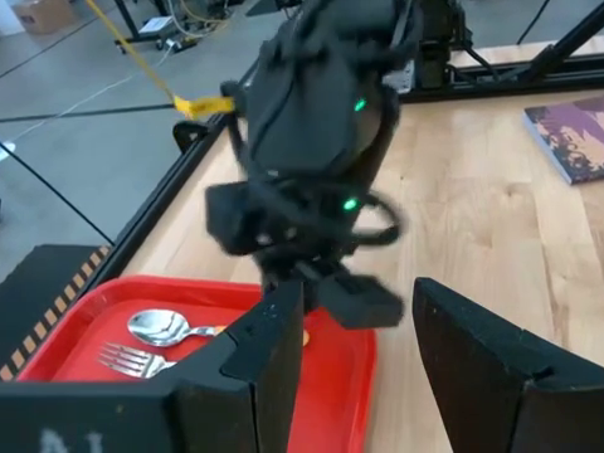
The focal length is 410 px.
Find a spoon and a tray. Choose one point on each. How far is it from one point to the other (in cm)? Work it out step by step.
Spoon: pixel (160, 327), depth ~ 43.2 cm
Tray: pixel (334, 395), depth ~ 35.5 cm
Offset across the image ~ 18.7 cm
Depth offset = 43.2 - 35.5 = 7.7 cm
Total distance = sqrt(offset across the image**2 + depth offset**2) = sqrt(18.7**2 + 7.7**2) = 20.2 cm
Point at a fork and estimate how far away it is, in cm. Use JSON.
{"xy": [140, 364], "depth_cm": 42.3}
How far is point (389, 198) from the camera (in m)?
0.527
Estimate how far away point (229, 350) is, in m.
0.066
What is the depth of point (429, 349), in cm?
9.2
